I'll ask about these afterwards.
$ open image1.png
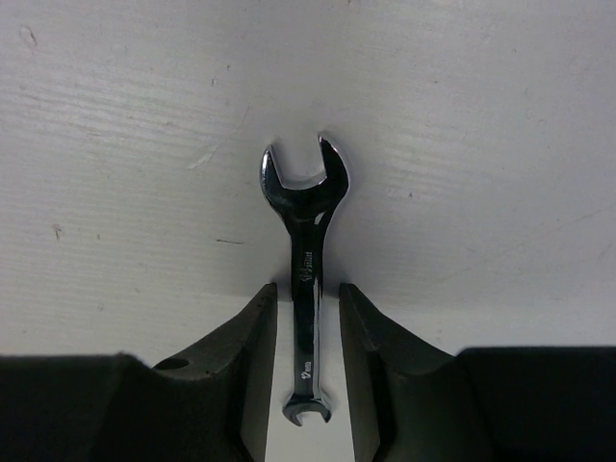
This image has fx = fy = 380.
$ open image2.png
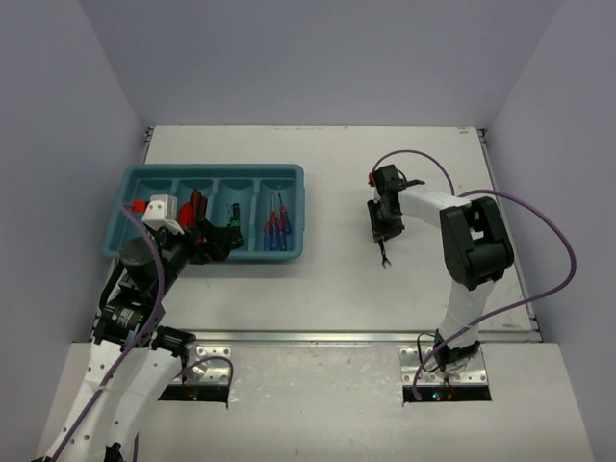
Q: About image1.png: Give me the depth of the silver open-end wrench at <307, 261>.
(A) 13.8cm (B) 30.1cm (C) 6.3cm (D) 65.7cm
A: (A)
